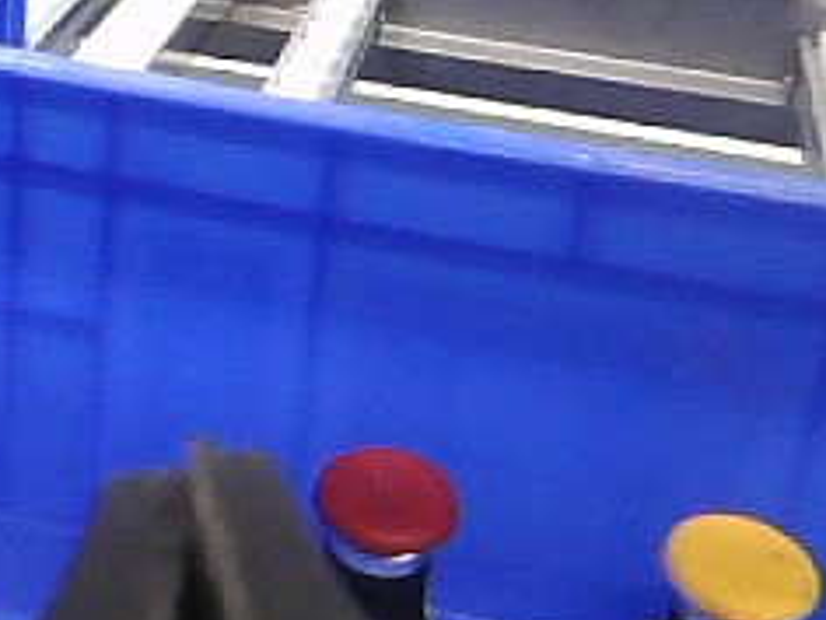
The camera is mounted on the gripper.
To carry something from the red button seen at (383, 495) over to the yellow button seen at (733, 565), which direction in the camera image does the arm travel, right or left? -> right
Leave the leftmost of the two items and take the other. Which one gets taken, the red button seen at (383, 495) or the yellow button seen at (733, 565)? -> the yellow button
